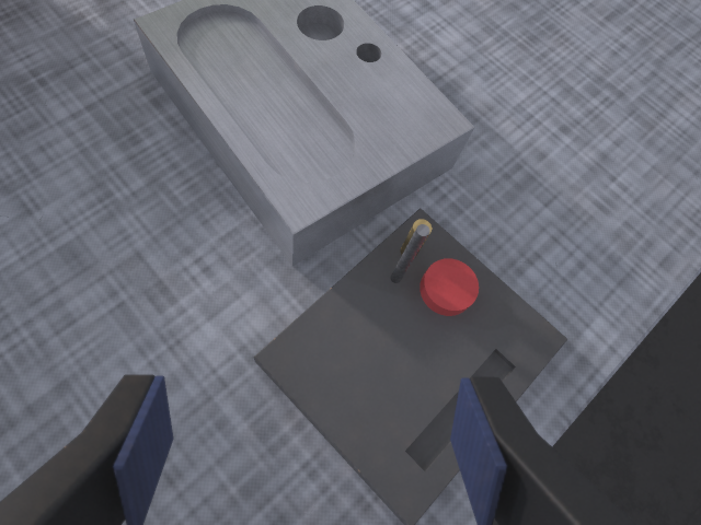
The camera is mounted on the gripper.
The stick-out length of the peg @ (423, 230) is 5 centimeters.
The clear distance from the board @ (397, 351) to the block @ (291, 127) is 1 centimeter.
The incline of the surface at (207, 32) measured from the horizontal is 0 deg.
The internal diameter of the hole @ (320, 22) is 2 centimeters.
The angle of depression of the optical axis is 66 deg.
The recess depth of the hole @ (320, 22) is 1 centimeter.
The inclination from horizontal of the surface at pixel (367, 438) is 0 deg.
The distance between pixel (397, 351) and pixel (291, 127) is 11 centimeters.
